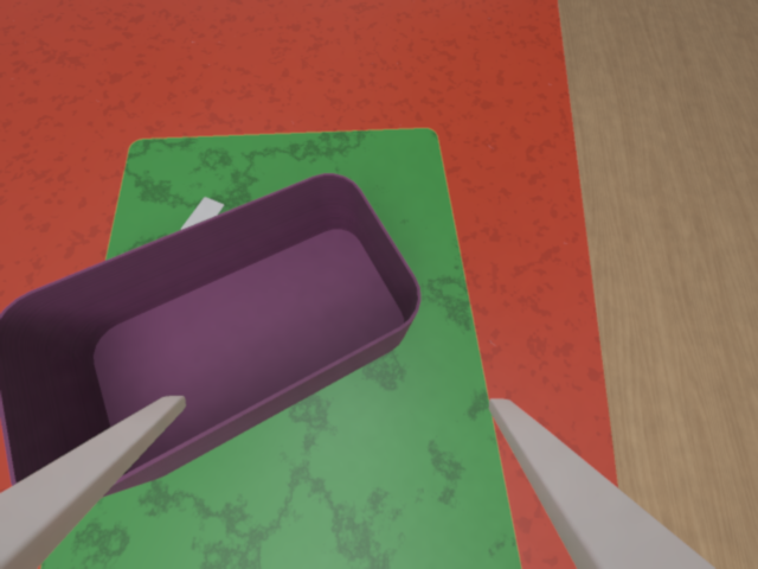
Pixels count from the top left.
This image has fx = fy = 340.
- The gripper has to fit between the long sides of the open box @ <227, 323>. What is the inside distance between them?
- 10.9 centimeters
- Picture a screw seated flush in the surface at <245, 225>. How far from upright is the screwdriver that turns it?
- 90°
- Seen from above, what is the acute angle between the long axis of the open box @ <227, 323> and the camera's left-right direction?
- 29°
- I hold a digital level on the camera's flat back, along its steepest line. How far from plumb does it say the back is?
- 69°
